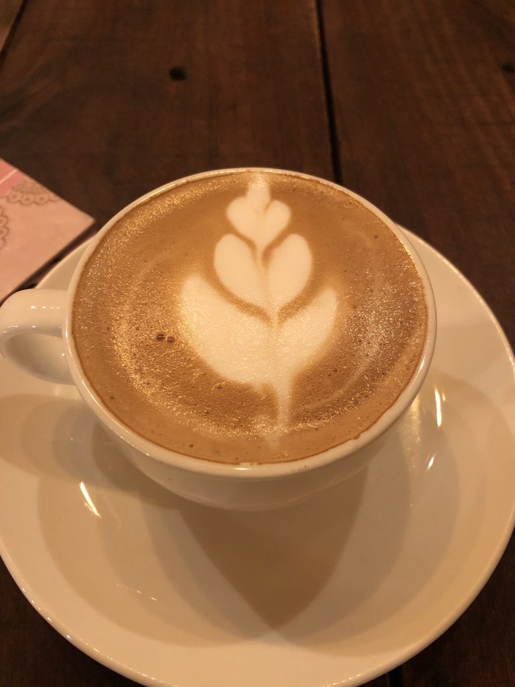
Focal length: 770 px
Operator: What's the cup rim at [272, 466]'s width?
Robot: roughly 89 mm
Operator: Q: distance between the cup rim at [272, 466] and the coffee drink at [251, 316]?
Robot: roughly 47 mm
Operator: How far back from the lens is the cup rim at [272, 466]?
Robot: roughly 182 mm
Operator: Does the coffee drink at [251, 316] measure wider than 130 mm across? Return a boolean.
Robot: false
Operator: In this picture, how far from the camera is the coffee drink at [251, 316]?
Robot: roughly 211 mm
